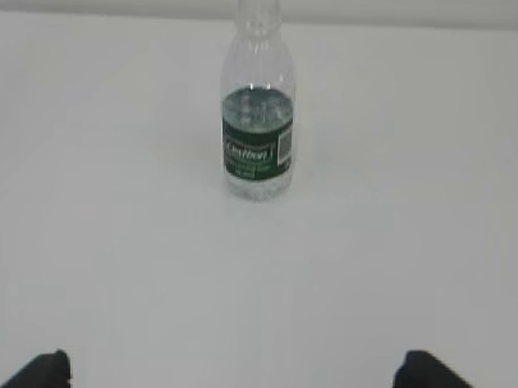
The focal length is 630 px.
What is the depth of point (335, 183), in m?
0.56
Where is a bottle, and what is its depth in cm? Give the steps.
Location: (257, 72)
Edge pixels: (221, 97), (293, 97)
Size in pixels = 293 - 221 = 72 px
Actual size ~ 5.4 cm
Depth = focal length * actual size / size in pixels = 630 * 5.4 / 72 = 47.2 cm
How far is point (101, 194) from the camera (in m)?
0.56
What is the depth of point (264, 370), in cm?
43.1
